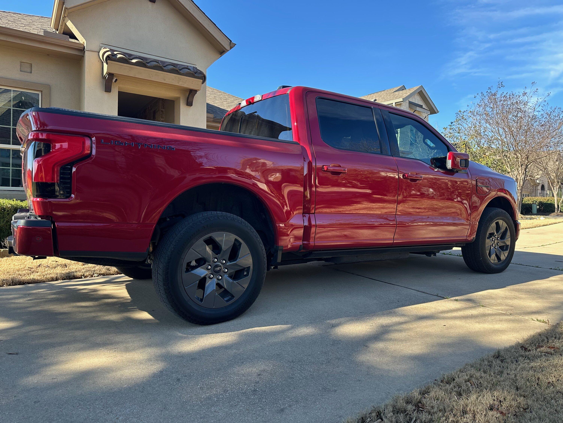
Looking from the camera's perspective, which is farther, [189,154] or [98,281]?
[98,281]

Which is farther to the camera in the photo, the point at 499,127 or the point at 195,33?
the point at 499,127

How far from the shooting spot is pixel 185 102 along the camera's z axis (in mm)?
9820

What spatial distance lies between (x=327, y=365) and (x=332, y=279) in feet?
7.91

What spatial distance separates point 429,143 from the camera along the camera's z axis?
4777 mm

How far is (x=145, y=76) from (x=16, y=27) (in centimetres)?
331

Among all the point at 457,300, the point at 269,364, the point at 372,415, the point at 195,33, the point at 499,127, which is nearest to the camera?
the point at 372,415

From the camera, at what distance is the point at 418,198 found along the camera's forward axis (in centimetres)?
435

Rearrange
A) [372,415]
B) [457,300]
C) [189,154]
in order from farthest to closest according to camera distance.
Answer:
[457,300] → [189,154] → [372,415]

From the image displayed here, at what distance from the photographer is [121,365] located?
2.35 meters

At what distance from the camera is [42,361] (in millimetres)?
2389

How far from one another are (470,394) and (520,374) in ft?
1.51

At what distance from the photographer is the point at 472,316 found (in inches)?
134

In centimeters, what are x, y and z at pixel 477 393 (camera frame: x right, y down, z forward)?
(101, 93, 202)

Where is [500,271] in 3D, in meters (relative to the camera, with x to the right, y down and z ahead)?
(2.98, 0.81, 5.33)

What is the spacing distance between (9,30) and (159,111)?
4123 mm

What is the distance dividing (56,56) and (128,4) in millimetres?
2051

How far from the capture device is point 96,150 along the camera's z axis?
8.51ft

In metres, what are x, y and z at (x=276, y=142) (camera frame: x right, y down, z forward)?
(-0.05, -0.60, 3.42)

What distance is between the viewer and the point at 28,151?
8.65 feet

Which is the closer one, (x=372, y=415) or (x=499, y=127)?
(x=372, y=415)

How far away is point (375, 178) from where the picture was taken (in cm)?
396

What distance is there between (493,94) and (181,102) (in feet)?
59.9
